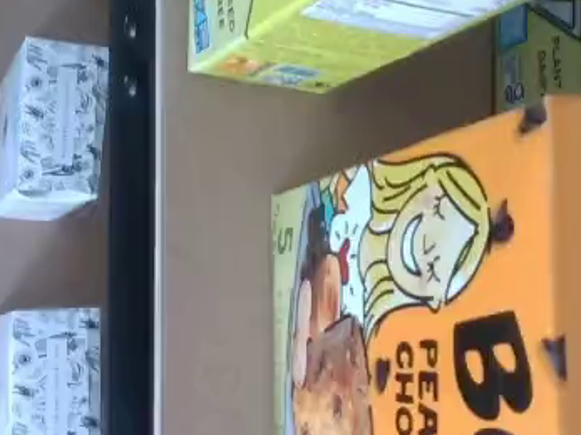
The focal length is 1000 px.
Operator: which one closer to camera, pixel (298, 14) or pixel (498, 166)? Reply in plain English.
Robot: Pixel (498, 166).
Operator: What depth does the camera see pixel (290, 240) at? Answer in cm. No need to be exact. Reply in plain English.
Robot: Roughly 31 centimeters from the viewpoint.
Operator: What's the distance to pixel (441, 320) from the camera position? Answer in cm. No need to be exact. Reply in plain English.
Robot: Somewhere near 22 centimeters.
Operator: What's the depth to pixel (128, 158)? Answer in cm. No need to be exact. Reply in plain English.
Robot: Close to 35 centimeters.
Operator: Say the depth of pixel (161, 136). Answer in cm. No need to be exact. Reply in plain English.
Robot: I'd estimate 32 centimeters.
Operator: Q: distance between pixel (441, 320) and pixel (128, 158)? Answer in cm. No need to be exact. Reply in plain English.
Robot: approx 16 centimeters
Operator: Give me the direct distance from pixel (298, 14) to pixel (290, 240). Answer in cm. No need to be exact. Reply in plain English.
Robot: The distance is about 8 centimeters.
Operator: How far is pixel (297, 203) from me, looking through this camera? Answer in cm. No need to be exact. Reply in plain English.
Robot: It's about 30 centimeters away.
